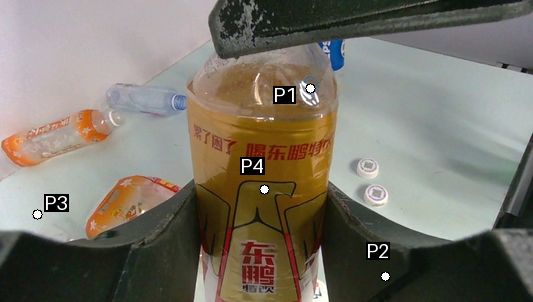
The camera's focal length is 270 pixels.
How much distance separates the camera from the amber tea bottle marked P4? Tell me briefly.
Roughly 10.1cm.
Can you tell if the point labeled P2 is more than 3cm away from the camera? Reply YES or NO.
YES
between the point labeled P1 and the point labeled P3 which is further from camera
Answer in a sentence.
It's the point labeled P3.
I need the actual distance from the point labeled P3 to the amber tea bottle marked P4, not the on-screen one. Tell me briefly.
Somewhere around 52.7cm.
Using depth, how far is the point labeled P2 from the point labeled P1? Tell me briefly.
Looks like 6.1cm.
